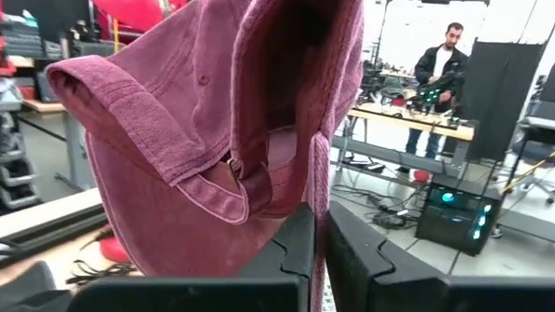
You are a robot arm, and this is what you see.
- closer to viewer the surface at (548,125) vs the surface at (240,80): surface at (240,80)
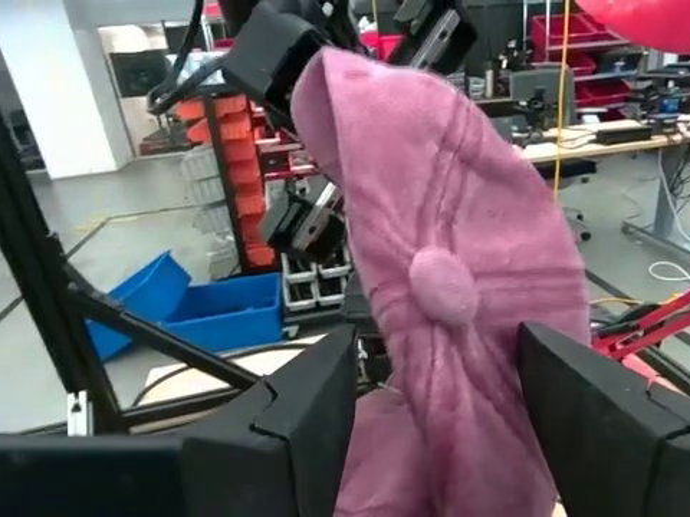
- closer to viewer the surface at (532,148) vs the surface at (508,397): surface at (508,397)
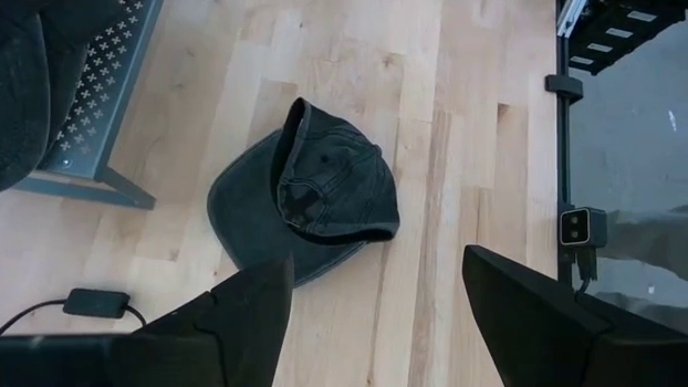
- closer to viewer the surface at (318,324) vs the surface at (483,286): surface at (483,286)
